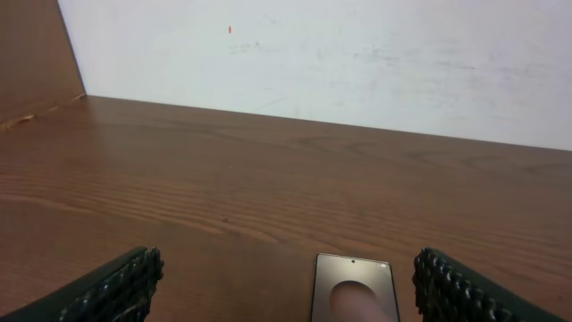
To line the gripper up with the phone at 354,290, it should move 63 mm right and 156 mm down.
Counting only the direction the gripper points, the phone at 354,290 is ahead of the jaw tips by 120 mm.
